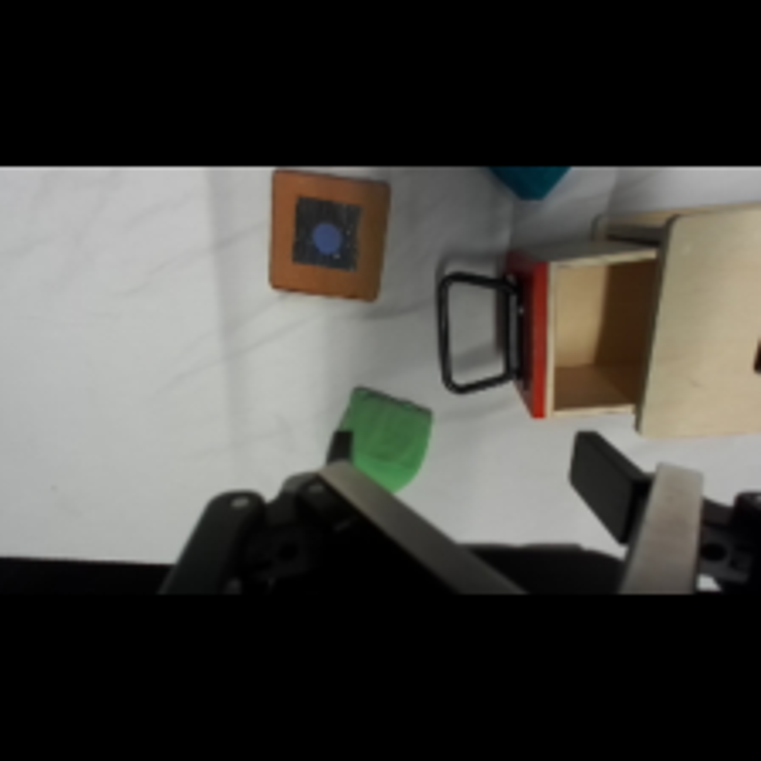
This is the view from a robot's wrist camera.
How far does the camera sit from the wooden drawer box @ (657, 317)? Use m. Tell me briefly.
Maybe 0.270 m.
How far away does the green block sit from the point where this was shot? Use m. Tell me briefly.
Approximately 0.393 m.
